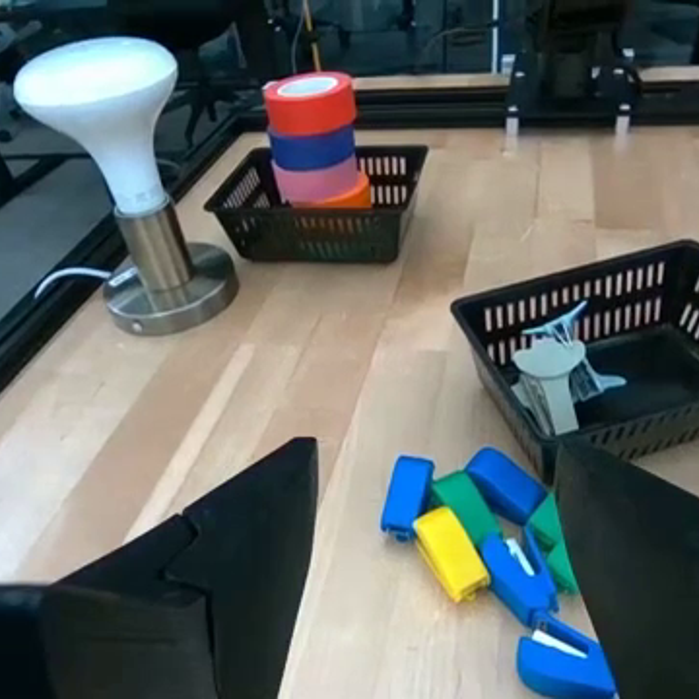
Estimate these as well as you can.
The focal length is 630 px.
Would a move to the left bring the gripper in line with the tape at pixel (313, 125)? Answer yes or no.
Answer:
yes
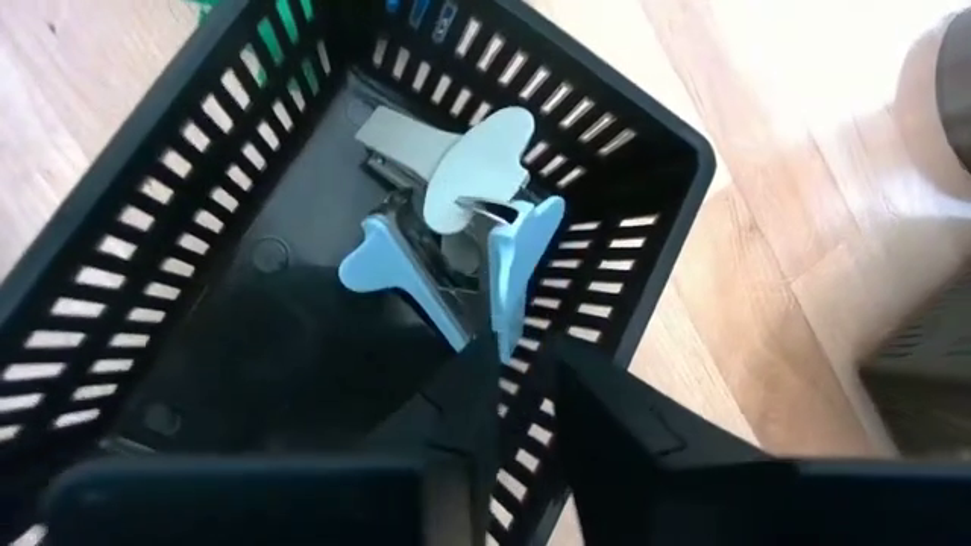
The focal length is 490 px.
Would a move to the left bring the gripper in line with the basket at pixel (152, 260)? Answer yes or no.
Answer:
yes
